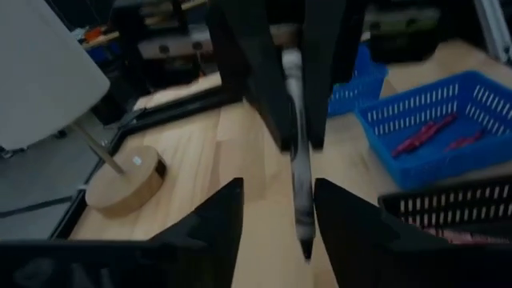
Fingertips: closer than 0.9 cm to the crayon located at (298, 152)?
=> no
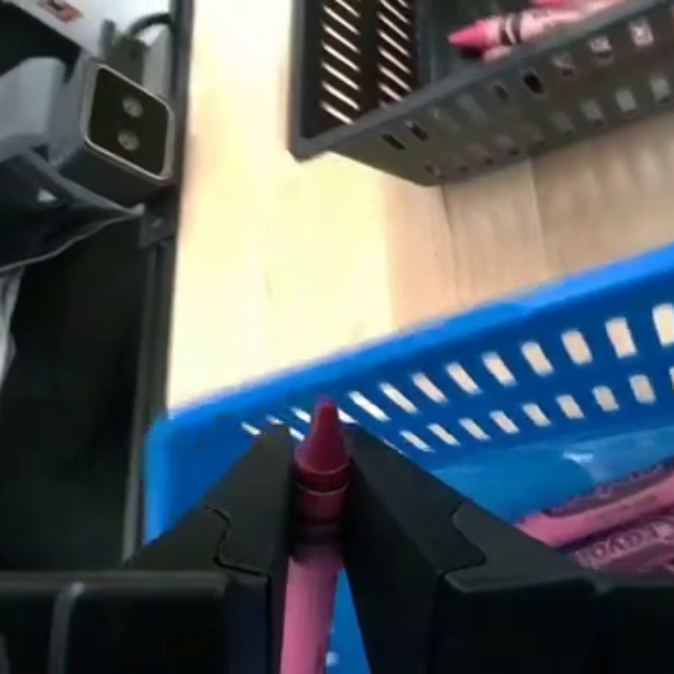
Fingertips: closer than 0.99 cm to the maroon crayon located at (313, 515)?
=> no
